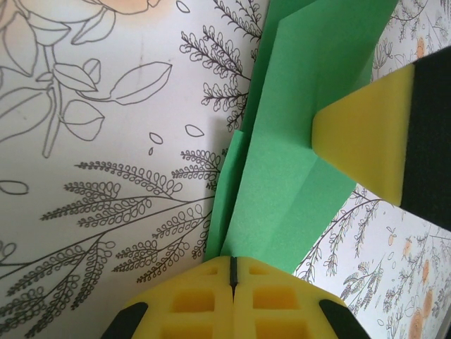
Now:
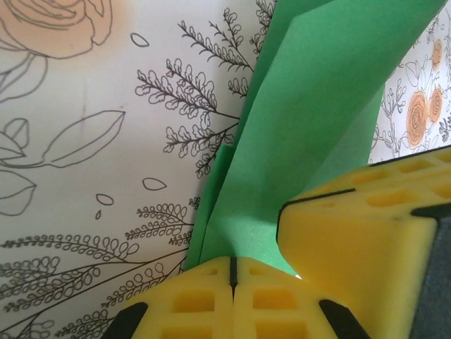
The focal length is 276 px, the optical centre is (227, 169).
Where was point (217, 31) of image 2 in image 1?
[241, 7]
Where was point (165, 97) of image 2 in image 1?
[202, 56]
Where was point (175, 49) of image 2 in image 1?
[209, 17]
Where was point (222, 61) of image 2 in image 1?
[245, 32]
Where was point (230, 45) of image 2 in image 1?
[251, 20]
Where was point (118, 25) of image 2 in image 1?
out of view
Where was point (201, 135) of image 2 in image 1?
[230, 93]
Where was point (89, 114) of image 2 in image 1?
[145, 62]
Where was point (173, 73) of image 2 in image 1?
[208, 37]
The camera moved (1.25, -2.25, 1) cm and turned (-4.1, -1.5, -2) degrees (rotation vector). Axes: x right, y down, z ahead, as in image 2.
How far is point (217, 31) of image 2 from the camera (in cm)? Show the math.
In image 1: (241, 7)
Lens distortion: small
With the camera's turn undone = (241, 7) rotated by (4.1, 1.5, 2) degrees = (255, -20)
Disparity in y = -20 - 31 = -51 px
Pixels from centre = -20 - 169 = -189 px
Depth = (focal length * move down - pixels from centre * move ahead) / disparity = (276 * (-2.25) - (-189) * 1) / (-51) = (-621 - (-189)) / (-51) = -432 / (-51) = 8.5 cm
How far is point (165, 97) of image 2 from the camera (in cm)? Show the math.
In image 1: (202, 56)
Lens distortion: small
With the camera's turn undone = (202, 56) rotated by (4.1, 1.5, 2) degrees = (213, 32)
Disparity in y = 32 - 97 = -65 px
Pixels from centre = 32 - 169 = -137 px
Depth = (focal length * move down - pixels from centre * move ahead) / disparity = (276 * (-2.25) - (-137) * 1) / (-65) = (-621 - (-137)) / (-65) = -484 / (-65) = 7.4 cm
